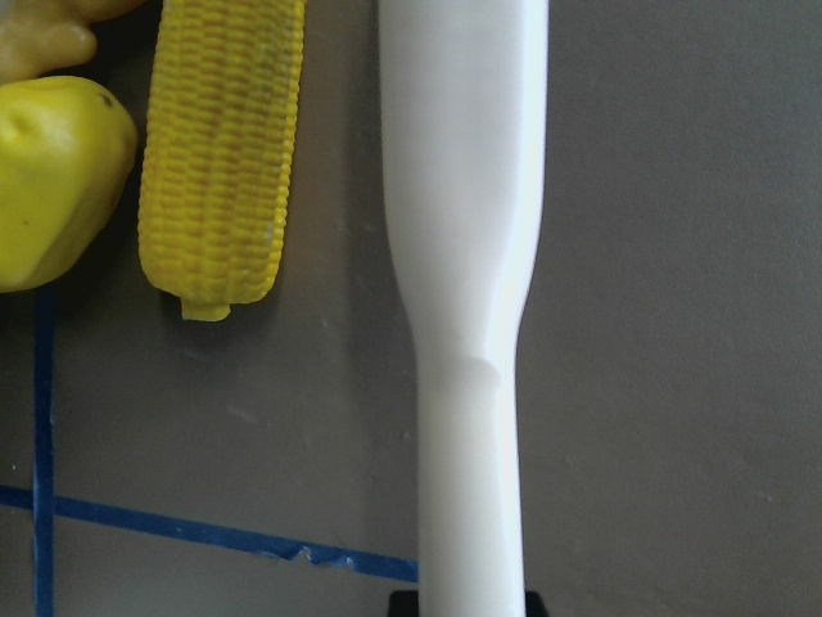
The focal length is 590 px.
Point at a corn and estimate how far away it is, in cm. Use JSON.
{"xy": [220, 154], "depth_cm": 20.8}
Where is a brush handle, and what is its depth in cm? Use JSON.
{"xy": [463, 192], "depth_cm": 12.7}
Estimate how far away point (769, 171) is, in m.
0.214
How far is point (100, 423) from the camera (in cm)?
26.9
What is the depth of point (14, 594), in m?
0.289
